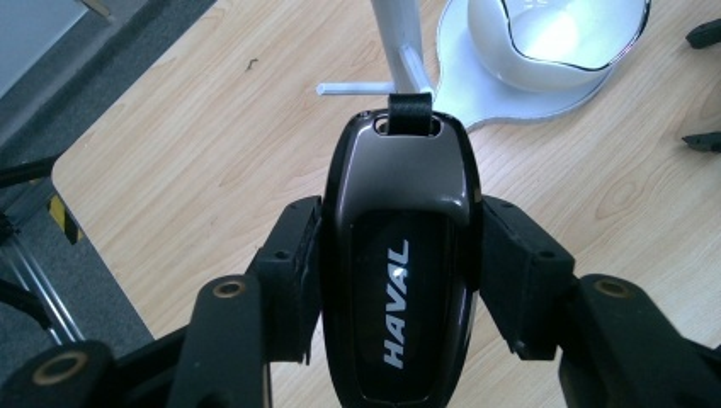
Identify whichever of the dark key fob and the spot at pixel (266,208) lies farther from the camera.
I think the spot at pixel (266,208).
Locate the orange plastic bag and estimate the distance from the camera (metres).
There isn't an orange plastic bag in this view.
